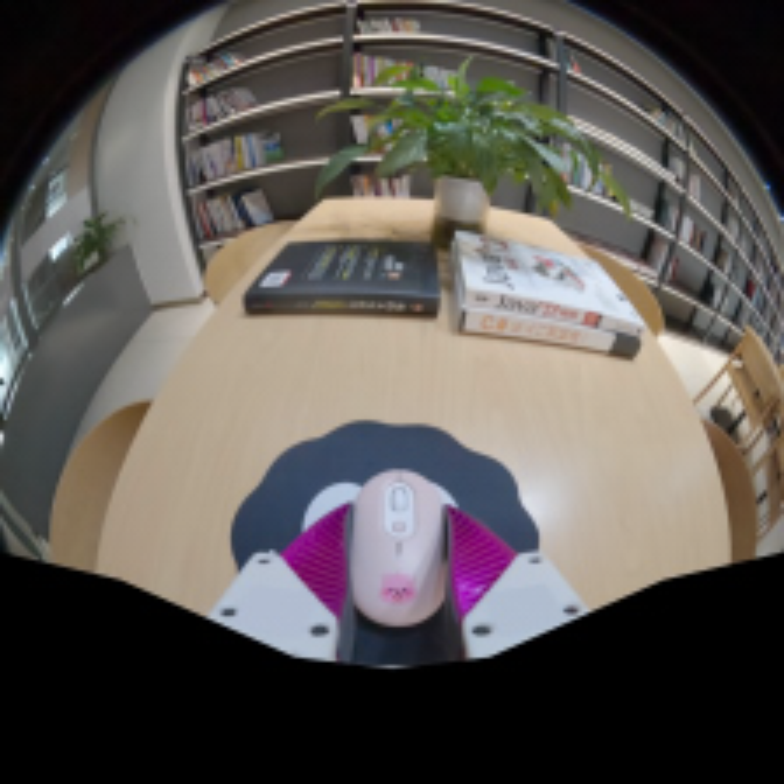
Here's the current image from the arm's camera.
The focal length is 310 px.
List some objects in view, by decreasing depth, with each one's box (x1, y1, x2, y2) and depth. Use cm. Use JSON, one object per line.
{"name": "white book", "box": [242, 189, 273, 228], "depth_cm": 157.4}
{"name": "wooden chair", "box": [203, 220, 294, 304], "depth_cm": 55.2}
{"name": "black book", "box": [245, 238, 441, 318], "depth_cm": 36.7}
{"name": "white book", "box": [452, 231, 644, 336], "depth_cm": 33.9}
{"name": "white book", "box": [455, 270, 640, 357], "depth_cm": 32.7}
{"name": "dark scalloped mouse pad", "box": [231, 420, 539, 665], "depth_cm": 19.8}

